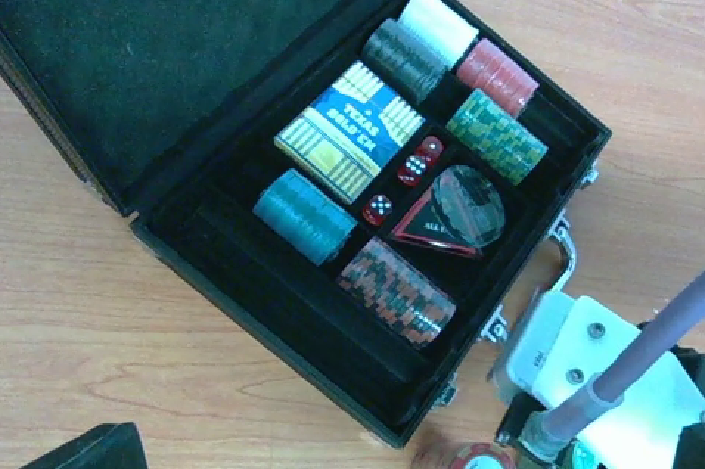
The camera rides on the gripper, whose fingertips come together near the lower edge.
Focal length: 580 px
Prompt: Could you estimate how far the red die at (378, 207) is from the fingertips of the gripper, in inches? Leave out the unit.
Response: 11.8

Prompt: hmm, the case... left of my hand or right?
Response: left

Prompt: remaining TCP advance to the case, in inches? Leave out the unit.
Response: 9.3

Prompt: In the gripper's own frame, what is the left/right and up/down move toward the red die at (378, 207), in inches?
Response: left by 0.8; down by 2.6

